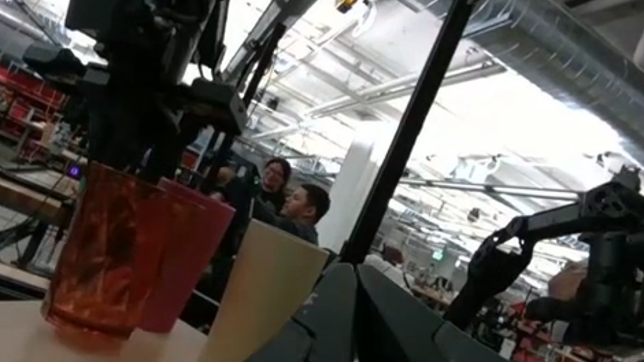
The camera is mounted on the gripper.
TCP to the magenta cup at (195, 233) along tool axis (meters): 0.267
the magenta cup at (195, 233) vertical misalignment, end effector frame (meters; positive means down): 0.100
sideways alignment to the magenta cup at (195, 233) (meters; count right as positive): -0.123
